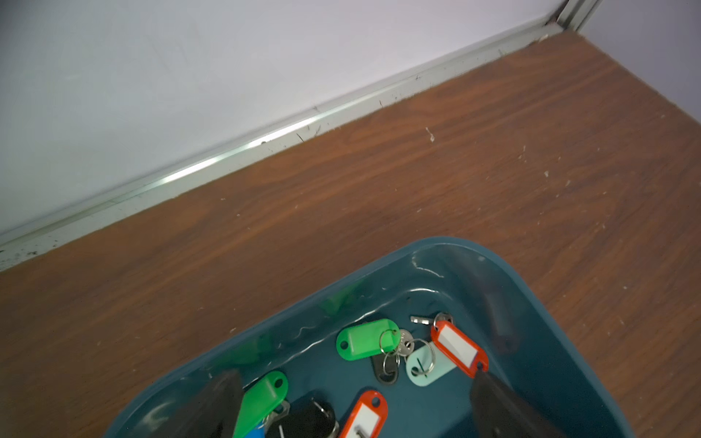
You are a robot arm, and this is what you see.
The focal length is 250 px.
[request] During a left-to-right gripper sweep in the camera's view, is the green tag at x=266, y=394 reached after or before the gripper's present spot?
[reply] before
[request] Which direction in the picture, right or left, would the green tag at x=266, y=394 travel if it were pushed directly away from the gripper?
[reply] left
